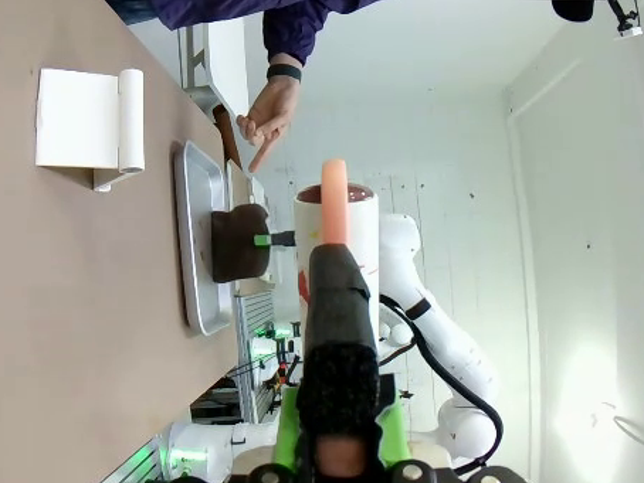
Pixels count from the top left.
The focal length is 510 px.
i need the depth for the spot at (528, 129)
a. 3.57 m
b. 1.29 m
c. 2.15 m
a
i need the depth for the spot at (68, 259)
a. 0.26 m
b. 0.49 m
b
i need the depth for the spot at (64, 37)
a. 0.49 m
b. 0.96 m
a
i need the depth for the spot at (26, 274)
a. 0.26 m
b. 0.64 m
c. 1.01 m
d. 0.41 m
d
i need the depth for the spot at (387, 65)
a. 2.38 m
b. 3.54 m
b
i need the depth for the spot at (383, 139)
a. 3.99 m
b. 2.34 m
a
